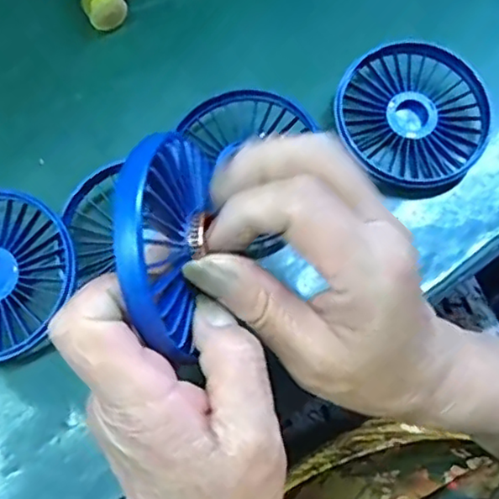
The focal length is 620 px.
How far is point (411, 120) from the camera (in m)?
0.346
